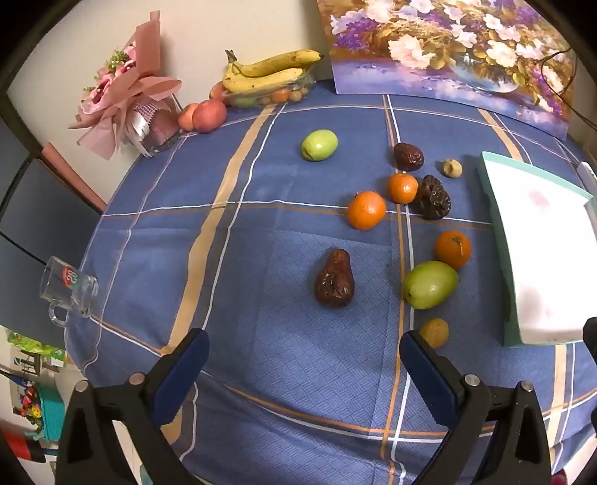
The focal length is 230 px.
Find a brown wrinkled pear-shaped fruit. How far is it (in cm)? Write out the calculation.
Position in the image: (334, 282)
Endpoints: (316, 277), (353, 277)
Apparent size = 353 - 316 = 37 px
Real size: about 3.1 cm
Distance = focal length * real size / apparent size = 230 * 3.1 / 37 = 19.3 cm
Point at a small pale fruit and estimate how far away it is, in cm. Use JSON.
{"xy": [450, 167], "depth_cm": 21.3}
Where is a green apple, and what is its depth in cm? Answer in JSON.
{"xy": [320, 143], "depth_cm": 25.5}
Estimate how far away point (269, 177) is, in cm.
28.5
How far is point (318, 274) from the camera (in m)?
0.194
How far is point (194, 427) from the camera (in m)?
0.170
